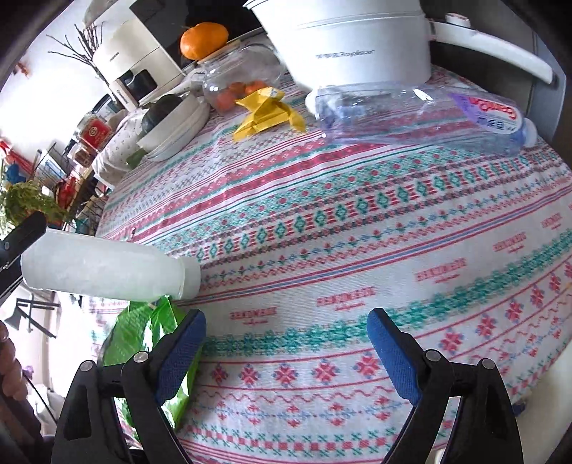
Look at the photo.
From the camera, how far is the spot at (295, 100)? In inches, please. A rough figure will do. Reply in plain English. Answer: About 11 inches from the camera.
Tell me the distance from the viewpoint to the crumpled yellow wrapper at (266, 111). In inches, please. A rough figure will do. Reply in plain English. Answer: Close to 9 inches.
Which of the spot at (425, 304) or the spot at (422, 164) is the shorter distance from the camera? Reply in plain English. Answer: The spot at (425, 304) is the nearer one.
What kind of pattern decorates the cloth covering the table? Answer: Rows of small geometric motifs and stripes
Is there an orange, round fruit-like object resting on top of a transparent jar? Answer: Yes, there is.
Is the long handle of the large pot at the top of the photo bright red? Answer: No, the handle of the large pot is white.
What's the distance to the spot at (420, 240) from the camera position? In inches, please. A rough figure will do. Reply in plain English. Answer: Its depth is about 5 inches.
